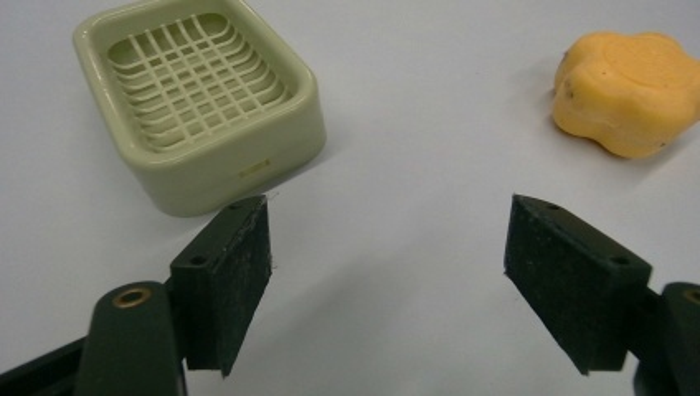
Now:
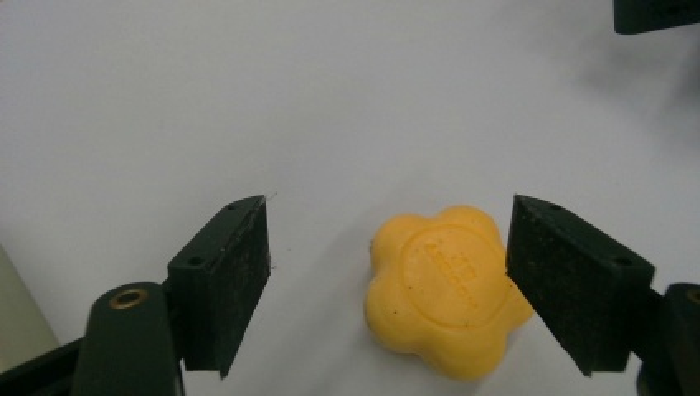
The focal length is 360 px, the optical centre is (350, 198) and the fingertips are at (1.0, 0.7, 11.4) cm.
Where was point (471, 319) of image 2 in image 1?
[669, 82]
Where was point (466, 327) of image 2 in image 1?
[665, 88]
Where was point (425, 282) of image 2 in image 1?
[627, 61]
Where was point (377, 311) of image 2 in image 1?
[585, 75]
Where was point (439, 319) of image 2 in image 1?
[641, 80]
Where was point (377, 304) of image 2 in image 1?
[584, 71]
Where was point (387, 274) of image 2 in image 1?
[591, 58]
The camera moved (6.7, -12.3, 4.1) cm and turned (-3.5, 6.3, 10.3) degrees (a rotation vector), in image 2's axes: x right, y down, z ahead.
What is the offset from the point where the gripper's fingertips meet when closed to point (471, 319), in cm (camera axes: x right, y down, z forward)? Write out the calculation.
Same point in image 1: (669, 82)
Lens distortion: small
With the camera's turn undone = (669, 82) rotated by (3.5, -6.3, -10.3) degrees = (586, 19)
Disparity in y = 19 - 319 = -300 px
Pixels from centre = 19 - 198 = -179 px
Depth = (focal length * move down - pixels from centre * move ahead) / disparity = (360 * (-12.3) - (-179) * 4.1) / (-300) = (-4428 - (-733.9)) / (-300) = -3694.1 / (-300) = 12.3 cm
Right of the camera = (x - centre x) * depth / focal length = (471 - 350) * 12.3 / 360 = 4.1 cm
Down from the camera = (y - centre y) * depth / focal length = (319 - 198) * 12.3 / 360 = 4.1 cm
Offset = (right, down, depth) - fingertips = (4.1, 4.1, 12.3) - (1.0, 0.7, 11.4) = (3.1, 3.4, 0.9) cm
Between the fingers? no
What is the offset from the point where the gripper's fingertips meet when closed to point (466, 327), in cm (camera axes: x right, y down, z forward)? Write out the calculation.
Same point in image 1: (665, 88)
Lens distortion: small
With the camera's turn undone = (665, 88) rotated by (3.5, -6.3, -10.3) degrees = (583, 25)
Disparity in y = 25 - 327 = -302 px
Pixels from centre = 25 - 198 = -173 px
Depth = (focal length * move down - pixels from centre * move ahead) / disparity = (360 * (-12.3) - (-173) * 4.1) / (-302) = (-4428 - (-709.3)) / (-302) = -3718.7 / (-302) = 12.3 cm
Right of the camera = (x - centre x) * depth / focal length = (466 - 350) * 12.3 / 360 = 4.0 cm
Down from the camera = (y - centre y) * depth / focal length = (327 - 198) * 12.3 / 360 = 4.4 cm
Offset = (right, down, depth) - fingertips = (4.0, 4.4, 12.3) - (1.0, 0.7, 11.4) = (3.0, 3.7, 0.9) cm
Between the fingers? no
